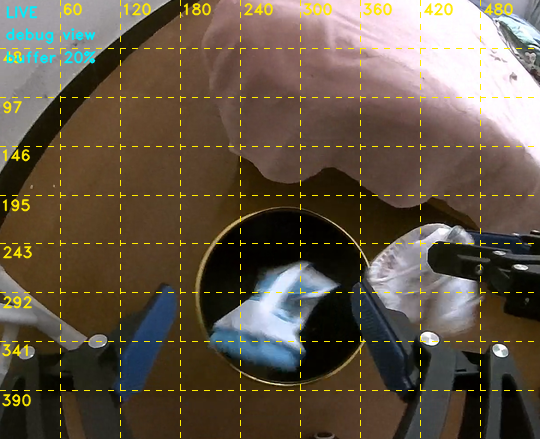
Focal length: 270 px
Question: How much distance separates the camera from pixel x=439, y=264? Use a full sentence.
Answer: The distance from the camera to pixel x=439, y=264 comes out to 13 centimeters.

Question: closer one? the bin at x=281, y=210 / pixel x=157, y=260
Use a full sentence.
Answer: In the depth comparison of the bin at x=281, y=210 and pixel x=157, y=260, the closer one is the bin at x=281, y=210.

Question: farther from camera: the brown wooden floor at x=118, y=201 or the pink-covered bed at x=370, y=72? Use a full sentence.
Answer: Depth comparison of the brown wooden floor at x=118, y=201 and the pink-covered bed at x=370, y=72: the farther is the brown wooden floor.

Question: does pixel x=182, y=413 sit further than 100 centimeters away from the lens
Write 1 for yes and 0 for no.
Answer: 0

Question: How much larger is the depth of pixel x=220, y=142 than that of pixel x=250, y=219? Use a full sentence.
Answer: Pixel x=220, y=142 is farther from the camera than pixel x=250, y=219 by 32 centimeters.

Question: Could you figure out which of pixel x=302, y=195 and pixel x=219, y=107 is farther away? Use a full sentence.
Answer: Between pixel x=302, y=195 and pixel x=219, y=107, the one lying at greater depth is pixel x=302, y=195.

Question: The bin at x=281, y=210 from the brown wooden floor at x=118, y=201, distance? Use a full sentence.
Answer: Measured point to point, the bin at x=281, y=210 and the brown wooden floor at x=118, y=201 are 43 centimeters apart.

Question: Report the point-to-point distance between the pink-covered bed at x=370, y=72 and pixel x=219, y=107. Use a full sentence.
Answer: The actual distance between the pink-covered bed at x=370, y=72 and pixel x=219, y=107 is close to 25 centimeters.

